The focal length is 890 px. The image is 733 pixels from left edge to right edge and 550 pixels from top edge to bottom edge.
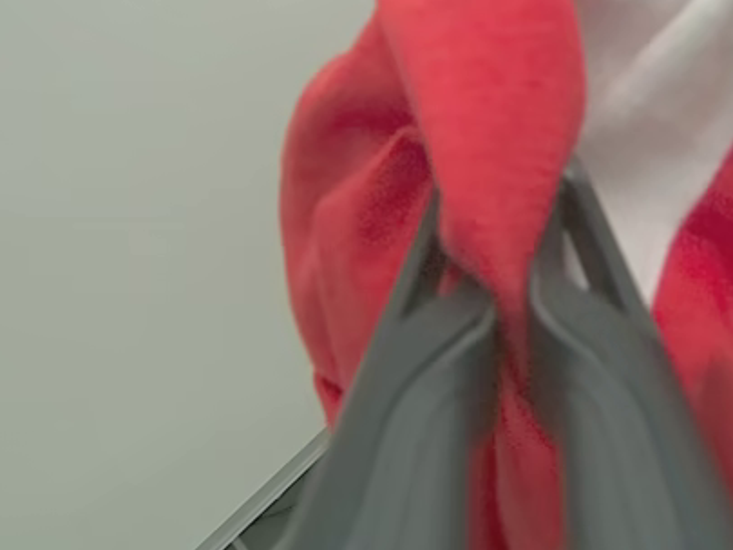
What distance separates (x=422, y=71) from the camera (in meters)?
0.09

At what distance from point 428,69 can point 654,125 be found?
0.03m

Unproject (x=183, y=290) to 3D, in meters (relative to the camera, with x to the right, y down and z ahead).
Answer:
(-0.122, 0.008, 0.653)

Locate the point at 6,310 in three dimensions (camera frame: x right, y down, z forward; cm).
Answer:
(-21.2, 1.8, 58.6)

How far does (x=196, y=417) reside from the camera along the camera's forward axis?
0.70 m

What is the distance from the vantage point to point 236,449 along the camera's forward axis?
732 mm

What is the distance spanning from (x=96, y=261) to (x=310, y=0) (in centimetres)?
22.5

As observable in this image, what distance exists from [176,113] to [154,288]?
12.1 centimetres

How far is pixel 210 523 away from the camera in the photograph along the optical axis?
0.74 m

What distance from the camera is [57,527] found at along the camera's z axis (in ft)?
2.17

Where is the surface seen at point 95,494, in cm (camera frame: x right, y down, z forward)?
(-17.8, 14.4, 66.9)

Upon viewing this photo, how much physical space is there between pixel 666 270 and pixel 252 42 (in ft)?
1.83

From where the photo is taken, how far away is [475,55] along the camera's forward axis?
0.289 feet

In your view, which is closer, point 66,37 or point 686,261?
point 686,261

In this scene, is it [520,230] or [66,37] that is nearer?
[520,230]

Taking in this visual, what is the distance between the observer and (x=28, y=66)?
0.54m

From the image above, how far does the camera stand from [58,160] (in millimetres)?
569

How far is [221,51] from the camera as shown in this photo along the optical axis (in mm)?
606
